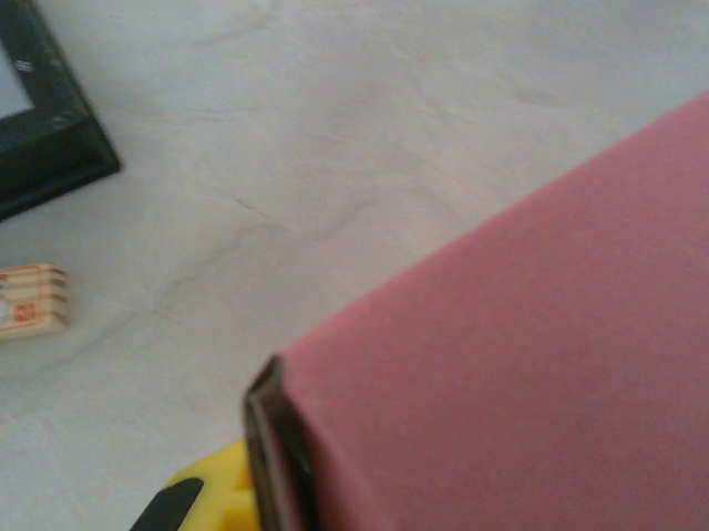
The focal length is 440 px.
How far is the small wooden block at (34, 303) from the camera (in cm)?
18.9
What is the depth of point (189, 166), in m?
0.228
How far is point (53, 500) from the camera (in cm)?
17.7
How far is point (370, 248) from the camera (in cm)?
22.8
